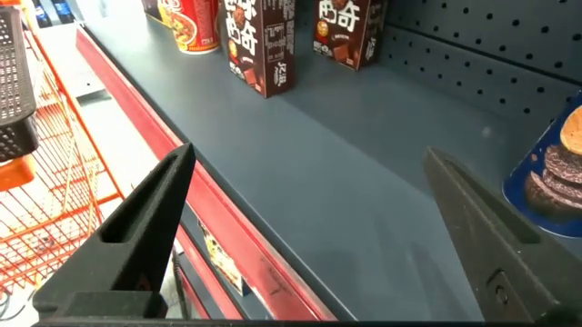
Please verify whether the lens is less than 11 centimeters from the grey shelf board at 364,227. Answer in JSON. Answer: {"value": false}
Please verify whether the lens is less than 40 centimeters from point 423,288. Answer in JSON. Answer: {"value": true}
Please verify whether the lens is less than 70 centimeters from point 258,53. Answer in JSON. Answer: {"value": true}
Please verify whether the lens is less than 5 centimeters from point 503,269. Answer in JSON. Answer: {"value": false}
